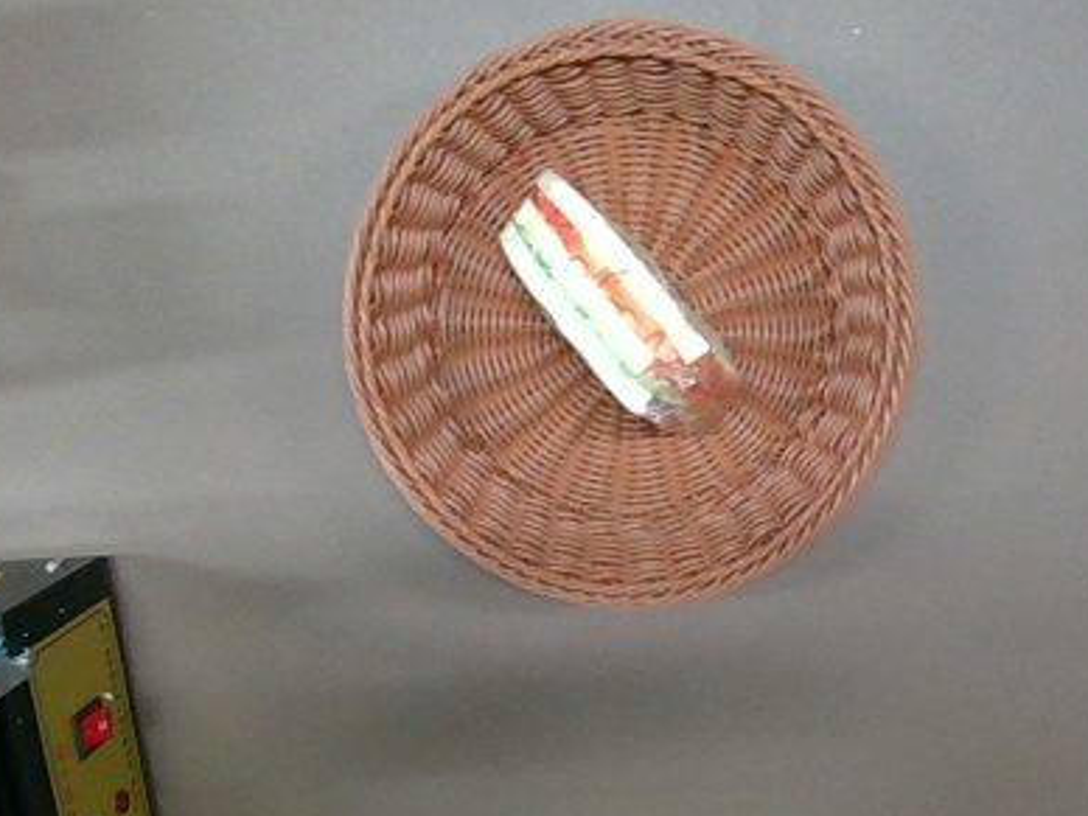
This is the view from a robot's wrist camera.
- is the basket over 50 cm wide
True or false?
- False.
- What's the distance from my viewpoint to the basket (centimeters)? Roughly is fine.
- 57 cm.
